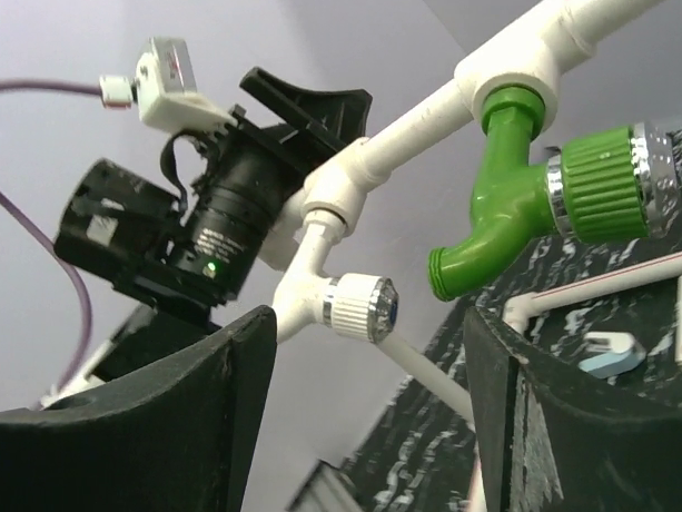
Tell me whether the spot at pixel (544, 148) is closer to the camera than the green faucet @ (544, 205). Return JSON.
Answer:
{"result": false}
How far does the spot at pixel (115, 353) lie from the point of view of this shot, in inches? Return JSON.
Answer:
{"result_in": 13.8}
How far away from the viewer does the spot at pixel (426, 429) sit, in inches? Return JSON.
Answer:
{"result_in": 26.8}
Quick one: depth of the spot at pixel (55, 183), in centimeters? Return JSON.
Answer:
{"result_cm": 64.3}
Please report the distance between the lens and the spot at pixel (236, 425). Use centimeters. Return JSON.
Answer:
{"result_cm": 11.4}
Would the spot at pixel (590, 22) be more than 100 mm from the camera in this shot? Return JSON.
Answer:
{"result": true}
